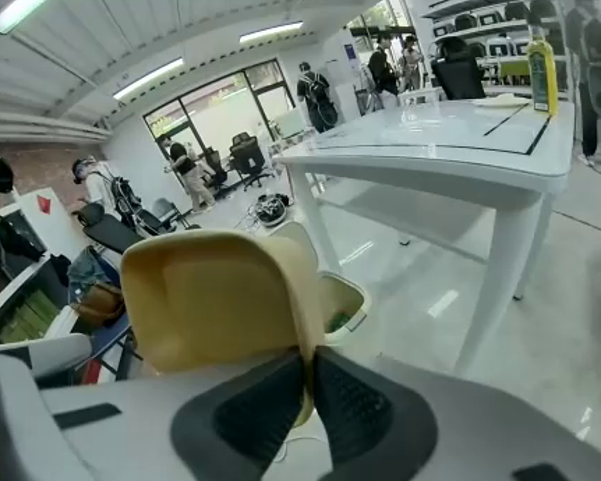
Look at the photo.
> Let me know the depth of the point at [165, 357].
14.7 cm
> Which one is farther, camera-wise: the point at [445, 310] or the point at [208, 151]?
the point at [208, 151]
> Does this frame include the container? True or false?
true
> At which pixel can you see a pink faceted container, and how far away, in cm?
I don't see any pink faceted container in this image.
